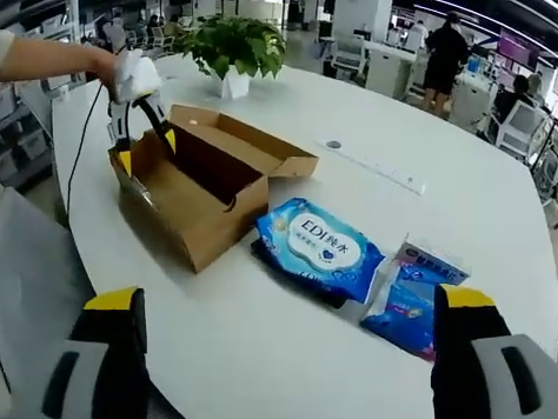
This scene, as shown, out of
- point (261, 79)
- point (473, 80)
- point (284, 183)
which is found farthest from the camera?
point (473, 80)

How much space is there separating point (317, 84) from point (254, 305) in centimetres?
98.4

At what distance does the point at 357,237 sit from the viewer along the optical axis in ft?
1.144

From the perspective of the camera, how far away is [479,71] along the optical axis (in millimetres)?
3266

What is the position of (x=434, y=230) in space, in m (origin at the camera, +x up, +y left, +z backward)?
(-0.047, -0.295, -0.405)

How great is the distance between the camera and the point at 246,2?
456.6cm

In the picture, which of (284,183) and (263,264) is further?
(284,183)

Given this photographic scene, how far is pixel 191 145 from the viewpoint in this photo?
45.3 centimetres

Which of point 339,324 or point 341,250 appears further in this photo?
point 341,250

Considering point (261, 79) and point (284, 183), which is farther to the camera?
point (261, 79)

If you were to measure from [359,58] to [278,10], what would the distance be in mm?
3625

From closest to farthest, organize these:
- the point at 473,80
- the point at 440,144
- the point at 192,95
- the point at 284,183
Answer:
the point at 284,183, the point at 440,144, the point at 192,95, the point at 473,80

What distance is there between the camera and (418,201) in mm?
461

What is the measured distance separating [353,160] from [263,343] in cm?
44.2

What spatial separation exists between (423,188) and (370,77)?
2845 mm

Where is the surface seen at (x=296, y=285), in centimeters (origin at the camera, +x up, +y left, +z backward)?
(-10.5, -2.3, -33.1)

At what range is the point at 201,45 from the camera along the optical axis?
642mm

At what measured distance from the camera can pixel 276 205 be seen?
1.446 ft

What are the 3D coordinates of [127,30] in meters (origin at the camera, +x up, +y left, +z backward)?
(4.281, 3.868, -4.070)

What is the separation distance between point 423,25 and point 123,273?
691.2 centimetres

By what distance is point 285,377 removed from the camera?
240mm

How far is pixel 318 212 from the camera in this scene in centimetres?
37.9

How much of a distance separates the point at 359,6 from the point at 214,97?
5.162m
